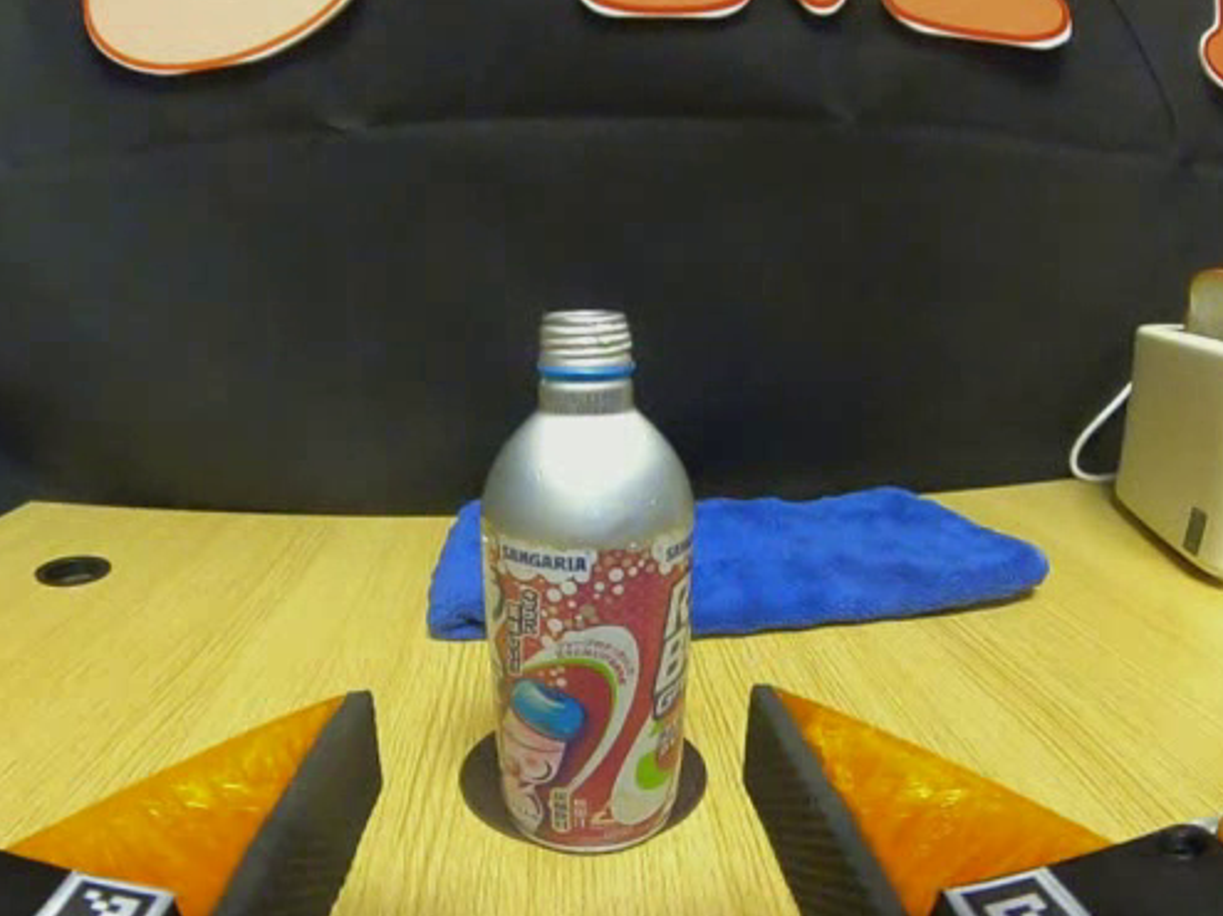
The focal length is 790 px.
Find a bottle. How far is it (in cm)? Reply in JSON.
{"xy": [583, 501], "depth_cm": 18.8}
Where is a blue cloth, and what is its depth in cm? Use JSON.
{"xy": [870, 555], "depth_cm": 39.7}
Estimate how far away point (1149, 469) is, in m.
0.434
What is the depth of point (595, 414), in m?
0.197
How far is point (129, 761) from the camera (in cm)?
24.3
